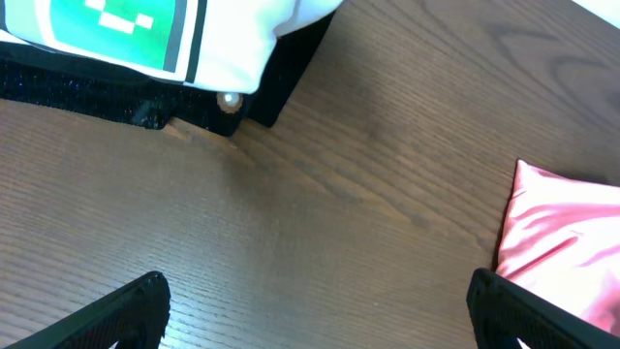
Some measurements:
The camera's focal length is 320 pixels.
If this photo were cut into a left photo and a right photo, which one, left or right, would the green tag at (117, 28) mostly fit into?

left

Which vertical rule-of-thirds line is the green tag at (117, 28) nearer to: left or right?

left

